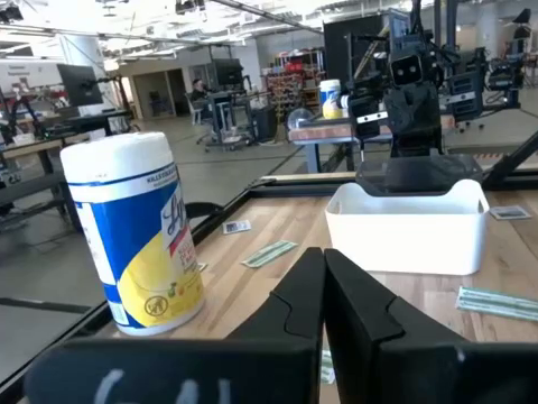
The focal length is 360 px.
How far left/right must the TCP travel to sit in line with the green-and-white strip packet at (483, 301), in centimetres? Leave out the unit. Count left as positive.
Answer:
-18.6
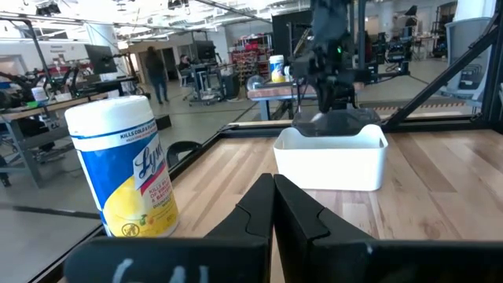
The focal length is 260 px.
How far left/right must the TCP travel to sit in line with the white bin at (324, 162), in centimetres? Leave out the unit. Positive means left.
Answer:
-10.8
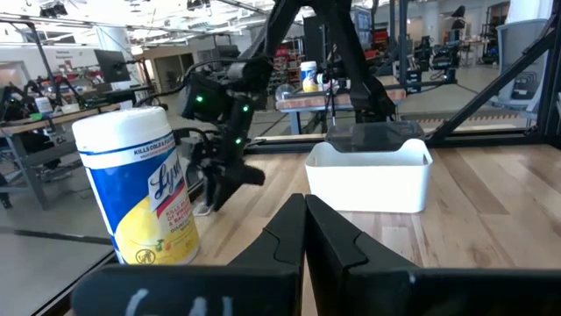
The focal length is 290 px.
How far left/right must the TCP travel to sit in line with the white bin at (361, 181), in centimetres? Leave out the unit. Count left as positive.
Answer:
-10.8
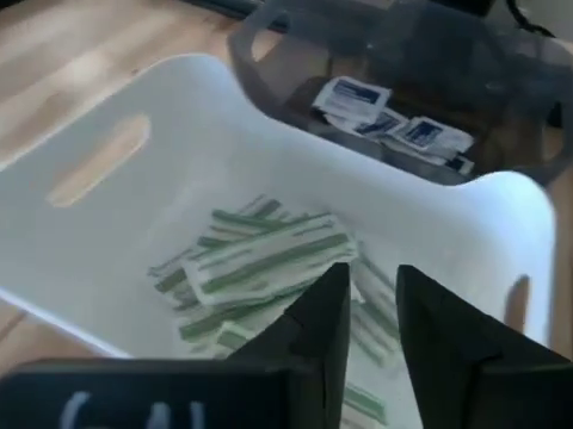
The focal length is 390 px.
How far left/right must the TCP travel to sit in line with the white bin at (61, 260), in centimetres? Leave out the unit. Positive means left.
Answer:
13.1
